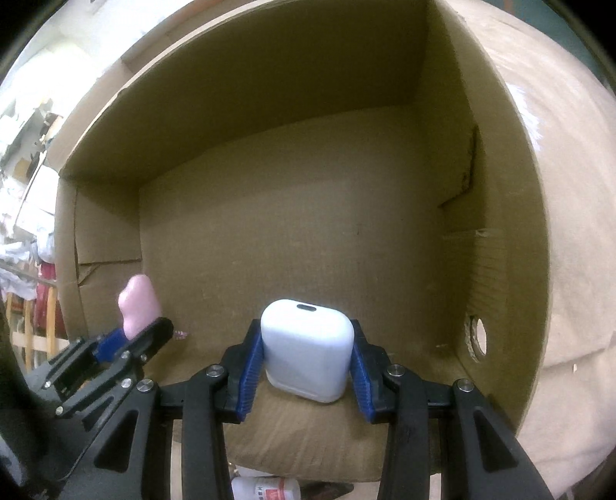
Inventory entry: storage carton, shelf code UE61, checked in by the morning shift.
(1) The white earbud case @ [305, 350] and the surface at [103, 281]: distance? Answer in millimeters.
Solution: 196 millimeters
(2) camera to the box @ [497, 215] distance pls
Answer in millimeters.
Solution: 62 millimeters
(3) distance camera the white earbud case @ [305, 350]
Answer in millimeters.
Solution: 96 millimeters
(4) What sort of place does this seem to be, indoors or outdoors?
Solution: Indoors, in a cluttered room
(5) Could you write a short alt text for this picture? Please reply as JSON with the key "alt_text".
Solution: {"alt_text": "A black gripper with blue pads holds a small white rounded case over an open cardboard box."}
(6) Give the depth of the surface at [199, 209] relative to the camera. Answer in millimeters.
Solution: 178 millimeters
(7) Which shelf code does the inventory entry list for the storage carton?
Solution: The storage carton's shelf code is UE61.
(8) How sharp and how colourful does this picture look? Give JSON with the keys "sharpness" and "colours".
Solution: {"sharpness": "somewhat soft and hazy", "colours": "muted"}
